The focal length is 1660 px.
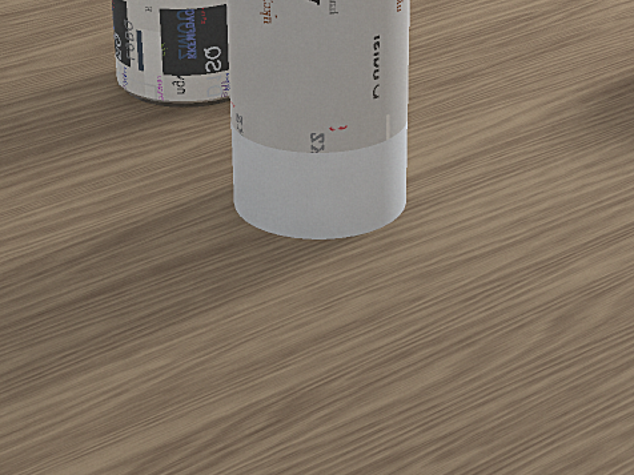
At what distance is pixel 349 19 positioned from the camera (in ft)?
2.164

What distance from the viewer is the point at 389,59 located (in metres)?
0.679

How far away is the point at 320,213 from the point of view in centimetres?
69.7

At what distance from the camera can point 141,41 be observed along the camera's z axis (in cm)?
81.7

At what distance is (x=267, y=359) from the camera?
61.6 centimetres

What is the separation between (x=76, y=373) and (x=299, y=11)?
0.550 ft

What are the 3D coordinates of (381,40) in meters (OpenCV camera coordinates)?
(0.026, -0.080, 0.672)

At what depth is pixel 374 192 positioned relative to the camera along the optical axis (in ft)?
2.300

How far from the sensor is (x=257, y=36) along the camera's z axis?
2.198 feet

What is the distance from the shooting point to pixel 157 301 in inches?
25.84

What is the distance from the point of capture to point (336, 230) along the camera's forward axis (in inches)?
27.60

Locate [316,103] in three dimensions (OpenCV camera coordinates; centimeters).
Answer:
(0.0, -5.4, 67.4)

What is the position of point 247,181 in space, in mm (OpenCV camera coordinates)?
(-30, -24, 708)

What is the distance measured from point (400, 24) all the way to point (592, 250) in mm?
123
